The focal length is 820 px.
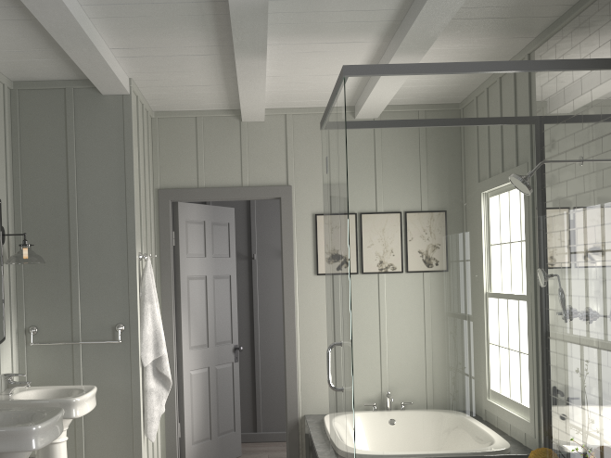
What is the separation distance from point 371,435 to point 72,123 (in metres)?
2.93

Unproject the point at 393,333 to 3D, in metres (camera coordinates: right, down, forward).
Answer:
(0.35, 0.42, 3.31)

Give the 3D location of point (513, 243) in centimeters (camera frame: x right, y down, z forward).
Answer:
(84, 6, 336)

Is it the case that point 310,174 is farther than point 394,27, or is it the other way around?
point 310,174

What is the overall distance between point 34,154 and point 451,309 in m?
3.00

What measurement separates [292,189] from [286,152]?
28 centimetres

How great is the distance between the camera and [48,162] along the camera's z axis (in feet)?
16.8

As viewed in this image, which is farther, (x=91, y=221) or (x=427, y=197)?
(x=91, y=221)

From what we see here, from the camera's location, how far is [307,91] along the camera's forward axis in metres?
5.71

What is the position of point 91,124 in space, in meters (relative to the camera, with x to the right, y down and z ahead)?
(-1.35, -0.65, 5.14)

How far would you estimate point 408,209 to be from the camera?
11.0ft

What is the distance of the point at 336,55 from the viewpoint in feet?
15.7

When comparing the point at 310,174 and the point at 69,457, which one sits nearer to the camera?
the point at 69,457

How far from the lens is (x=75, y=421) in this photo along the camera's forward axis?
5.01 meters

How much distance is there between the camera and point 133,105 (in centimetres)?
519

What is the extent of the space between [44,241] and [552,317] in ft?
10.4

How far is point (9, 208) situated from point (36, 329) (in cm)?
77

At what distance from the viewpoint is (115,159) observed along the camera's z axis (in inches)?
202

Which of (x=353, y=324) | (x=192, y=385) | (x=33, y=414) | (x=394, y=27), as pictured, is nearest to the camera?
(x=353, y=324)

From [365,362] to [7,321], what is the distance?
8.38ft

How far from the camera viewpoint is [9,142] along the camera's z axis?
5048 mm

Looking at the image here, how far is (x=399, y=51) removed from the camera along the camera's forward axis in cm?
441

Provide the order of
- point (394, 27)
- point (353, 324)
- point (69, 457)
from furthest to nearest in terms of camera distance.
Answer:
point (69, 457)
point (394, 27)
point (353, 324)
